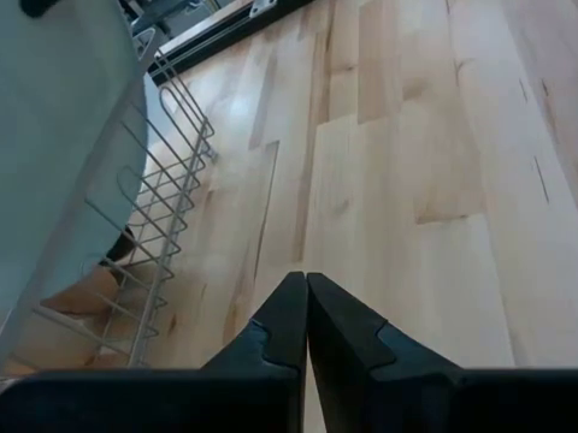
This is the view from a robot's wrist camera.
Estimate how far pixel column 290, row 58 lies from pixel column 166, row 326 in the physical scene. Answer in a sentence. I get 36.1 cm.
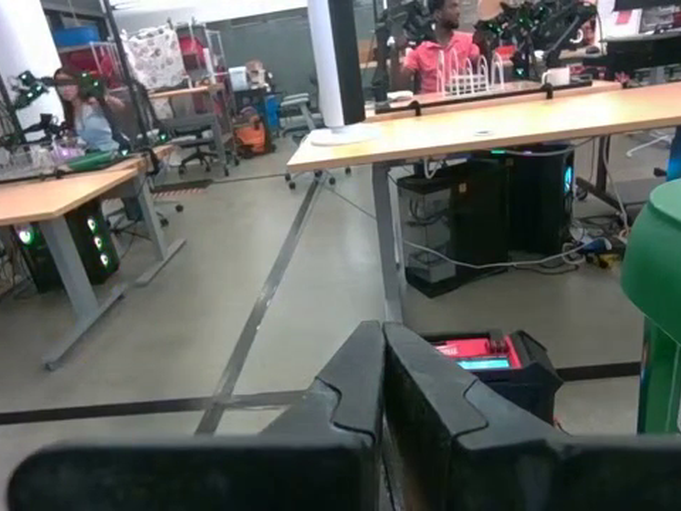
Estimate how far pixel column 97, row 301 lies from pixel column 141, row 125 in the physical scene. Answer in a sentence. I get 134.4 cm.
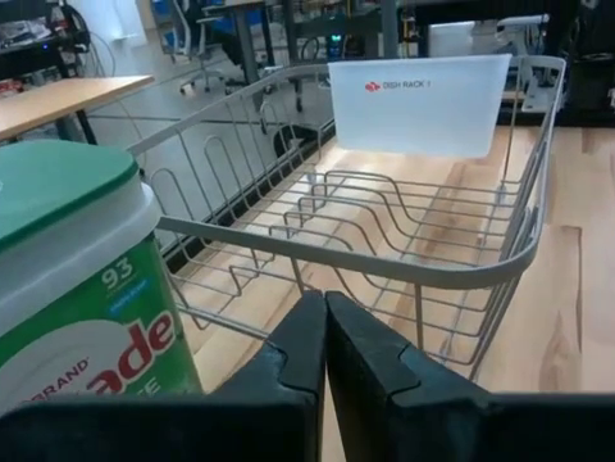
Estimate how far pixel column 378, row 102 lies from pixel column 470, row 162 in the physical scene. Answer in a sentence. I get 17.1 cm.
